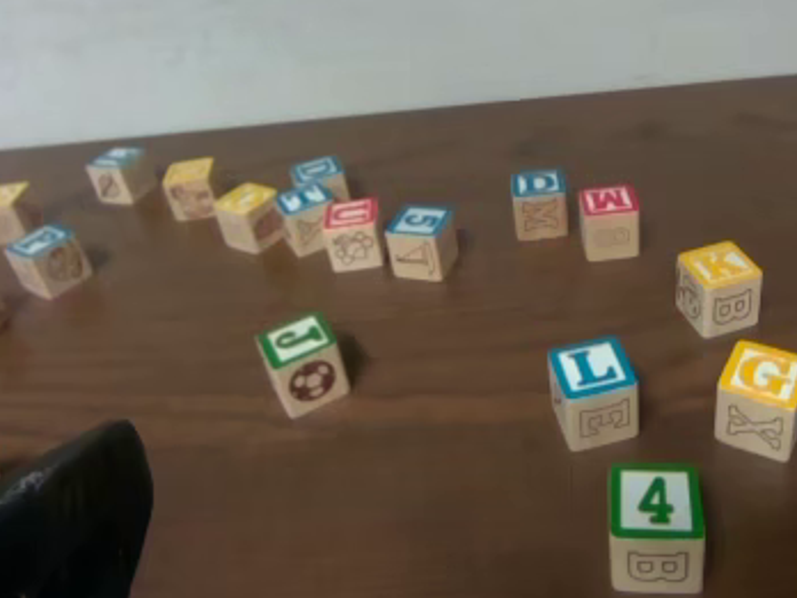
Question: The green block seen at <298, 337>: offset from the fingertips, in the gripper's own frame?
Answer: 3.9 in left, then 4.7 in down, then 8.3 in forward

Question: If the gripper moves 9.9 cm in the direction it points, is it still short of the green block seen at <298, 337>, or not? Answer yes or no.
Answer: yes

